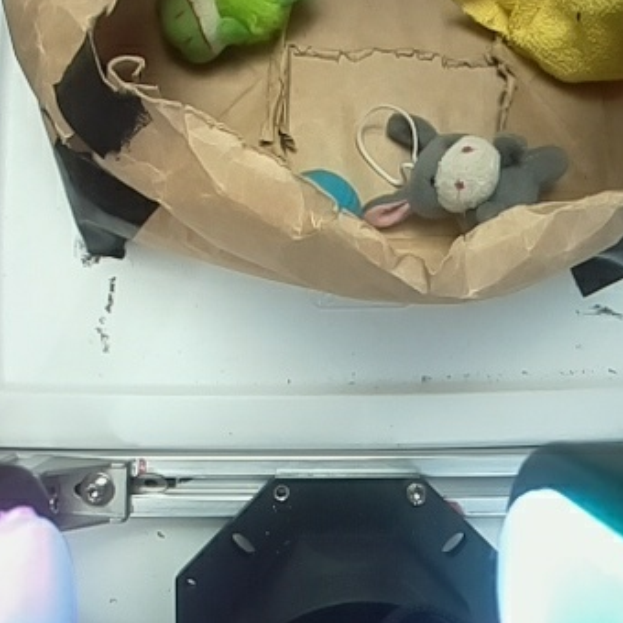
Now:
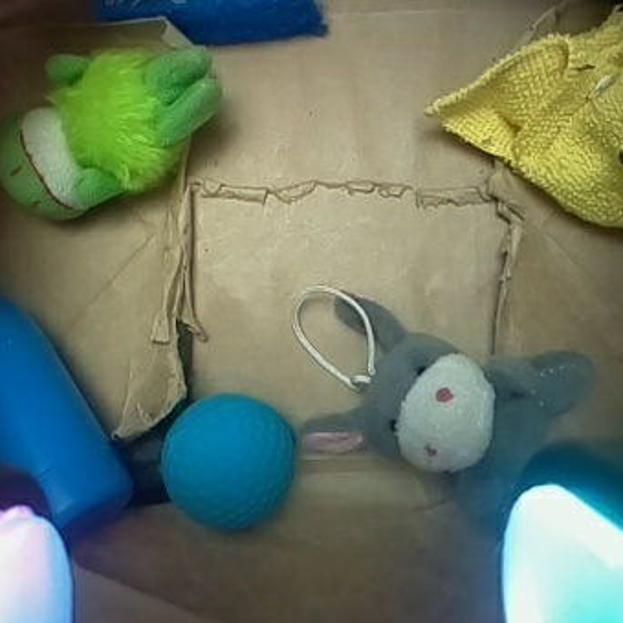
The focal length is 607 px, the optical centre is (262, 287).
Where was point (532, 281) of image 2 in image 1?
[522, 117]
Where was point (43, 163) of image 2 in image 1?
[200, 9]
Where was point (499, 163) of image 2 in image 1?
[498, 38]
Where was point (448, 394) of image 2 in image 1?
[470, 149]
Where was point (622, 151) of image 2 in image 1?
[578, 11]
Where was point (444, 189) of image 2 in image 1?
[461, 56]
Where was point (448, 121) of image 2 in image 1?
[464, 6]
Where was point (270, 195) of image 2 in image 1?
[342, 55]
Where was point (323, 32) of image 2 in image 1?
out of view
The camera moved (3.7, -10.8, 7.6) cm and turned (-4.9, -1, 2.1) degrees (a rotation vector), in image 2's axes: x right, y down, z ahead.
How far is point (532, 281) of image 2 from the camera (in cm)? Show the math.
In image 1: (522, 117)
Lens distortion: small
Without the rotation = (522, 117) rotated by (4.9, 1, -2.1) degrees = (535, 48)
Shift in y = 48 - 281 = -233 px
Pixels from centre = 48 - 287 = -239 px
Depth = (focal length · move down - pixels from centre · move ahead) / shift = (607 · (-10.8) - (-239) · 7.6) / (-233) = (-6555.6 - (-1816.4)) / (-233) = -4739.2 / (-233) = 20.3 cm
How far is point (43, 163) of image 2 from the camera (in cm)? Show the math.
In image 1: (200, 9)
Lens distortion: small
Without the rotation = (200, 9) rotated by (4.9, 1, -2.1) degrees = (197, -54)
Shift in y = -54 - 163 = -217 px
Pixels from centre = -54 - 287 = -341 px
Depth = (focal length · move down - pixels from centre · move ahead) / shift = (607 · (-10.8) - (-341) · 7.6) / (-217) = (-6555.6 - (-2591.6)) / (-217) = -3964 / (-217) = 18.3 cm
